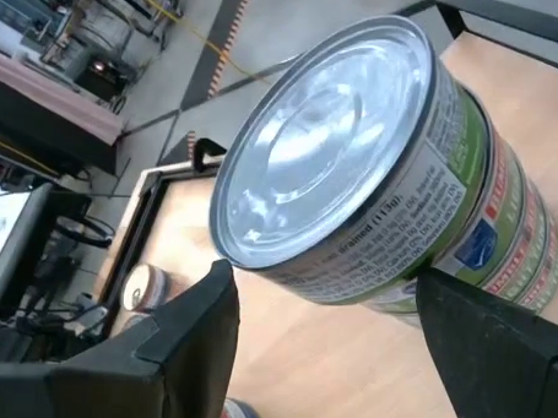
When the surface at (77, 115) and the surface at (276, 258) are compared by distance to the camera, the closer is the surface at (276, 258).
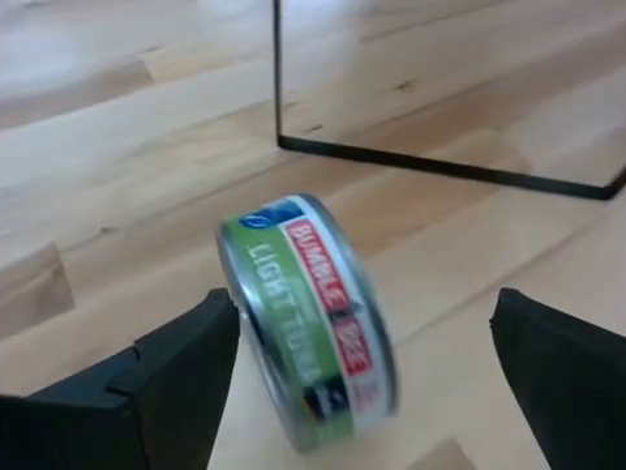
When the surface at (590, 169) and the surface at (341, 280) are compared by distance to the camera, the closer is the surface at (341, 280).
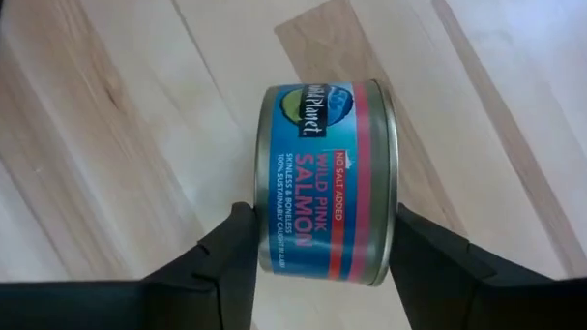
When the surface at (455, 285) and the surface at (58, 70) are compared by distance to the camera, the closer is the surface at (455, 285).
